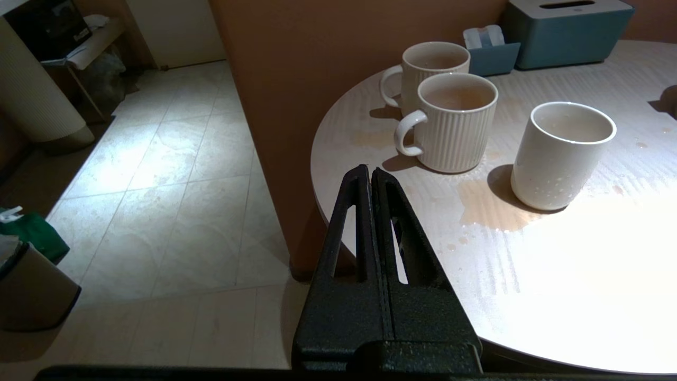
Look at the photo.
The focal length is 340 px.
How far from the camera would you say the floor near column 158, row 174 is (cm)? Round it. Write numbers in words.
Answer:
one hundred fifty-seven centimetres
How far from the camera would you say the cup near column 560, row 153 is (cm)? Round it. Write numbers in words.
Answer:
thirty-four centimetres
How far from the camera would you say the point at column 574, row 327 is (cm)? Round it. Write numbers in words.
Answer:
thirty centimetres
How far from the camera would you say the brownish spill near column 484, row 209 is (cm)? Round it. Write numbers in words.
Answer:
forty centimetres
